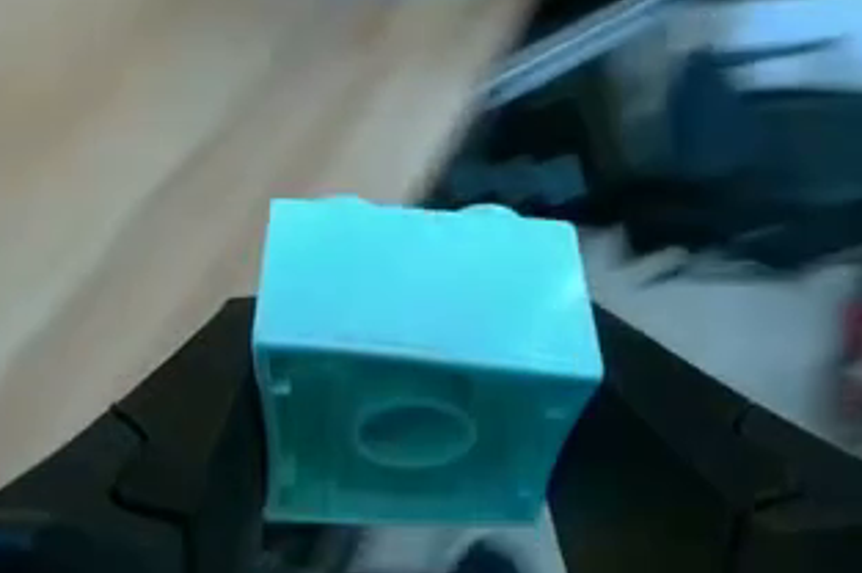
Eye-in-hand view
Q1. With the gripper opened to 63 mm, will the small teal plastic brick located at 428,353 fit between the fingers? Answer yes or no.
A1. yes

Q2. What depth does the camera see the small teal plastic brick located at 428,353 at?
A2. The camera is 0.079 m from the small teal plastic brick located at 428,353.

